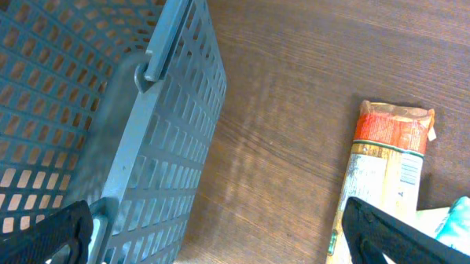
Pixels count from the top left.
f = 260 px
You point straight at the grey perforated basket at pixel column 78, row 43 after moving 220 millimeters to the left and 10 millimeters up.
Relative to my fingers, the barcode at pixel column 411, row 165 is on my right.
Along where the gripper points, the separation between its tips and the grey perforated basket at pixel column 78, row 43 is 337 millimeters.
Along where the gripper points, the separation between its tips and the barcode at pixel column 411, row 165 is 200 millimeters.
